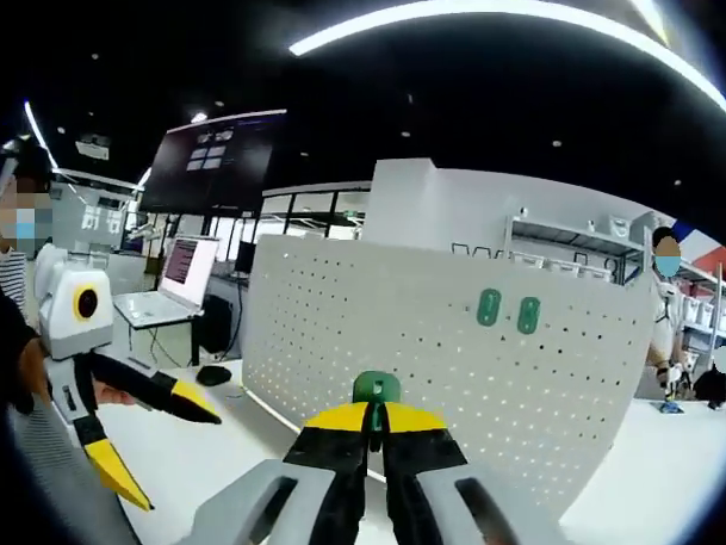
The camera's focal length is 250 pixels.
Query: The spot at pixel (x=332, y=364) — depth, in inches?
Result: 15.0 in
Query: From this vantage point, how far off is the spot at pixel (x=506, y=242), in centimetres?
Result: 188.6 cm
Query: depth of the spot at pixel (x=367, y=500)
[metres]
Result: 0.258 m
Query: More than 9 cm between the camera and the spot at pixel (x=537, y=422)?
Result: yes
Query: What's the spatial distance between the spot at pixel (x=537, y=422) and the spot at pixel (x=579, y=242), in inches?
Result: 100.7 in
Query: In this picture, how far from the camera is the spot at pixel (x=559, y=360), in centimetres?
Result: 21.6 cm
